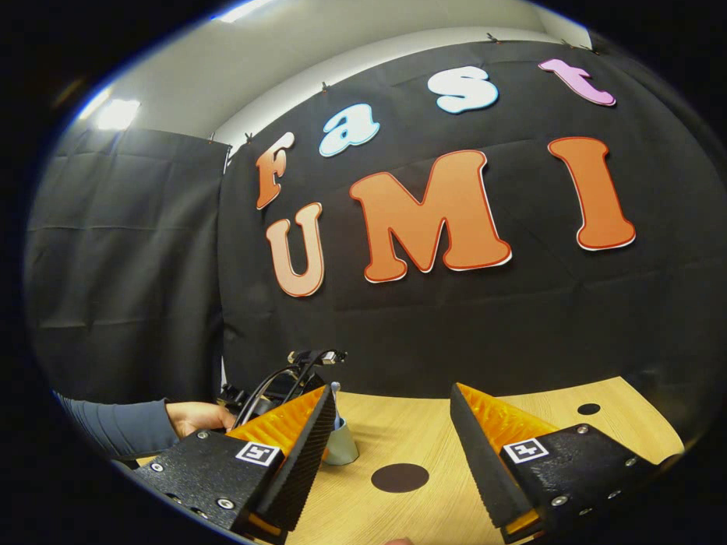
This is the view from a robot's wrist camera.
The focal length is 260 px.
How much greater is the camera distance to pixel <253, 286> than to pixel <526, 188>? Measure in cm. Digits only.
52.0
How much greater is the camera distance to pixel <382, 420> than to pixel <555, 367>? Measure in cm. Digits only.
10.4
How much greater is the camera distance to pixel <425, 186> than to pixel <576, 243>? Measure in cm. Digits only.
18.9
Looking at this photo, what's the depth of pixel <565, 388>? Measure in cm. Digits only.
36.1
Quick check: how far is pixel <425, 186> from pixel <382, 420>? Measure in cm. Digits only.
63.0
